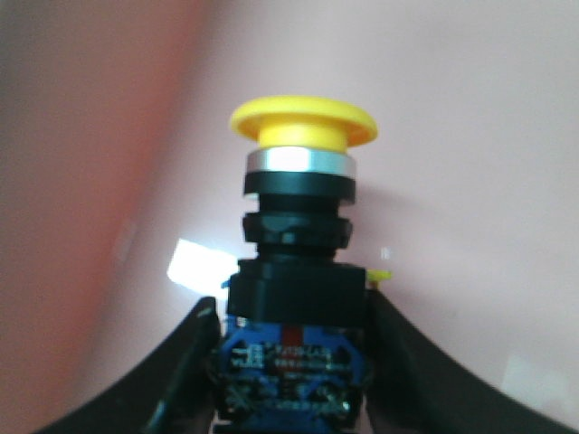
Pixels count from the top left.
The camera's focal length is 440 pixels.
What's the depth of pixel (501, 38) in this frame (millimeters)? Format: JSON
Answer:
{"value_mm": 213}
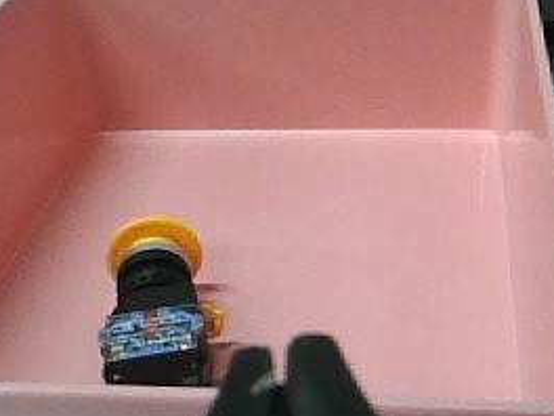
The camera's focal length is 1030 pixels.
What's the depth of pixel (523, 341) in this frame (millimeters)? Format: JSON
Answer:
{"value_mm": 373}
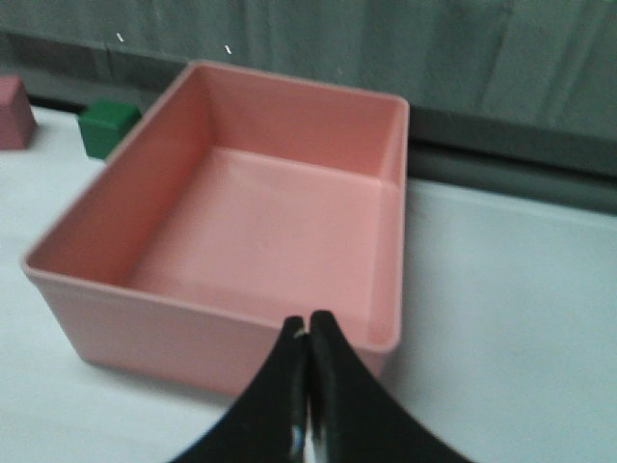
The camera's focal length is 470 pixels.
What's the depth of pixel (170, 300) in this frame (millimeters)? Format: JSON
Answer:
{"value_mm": 290}
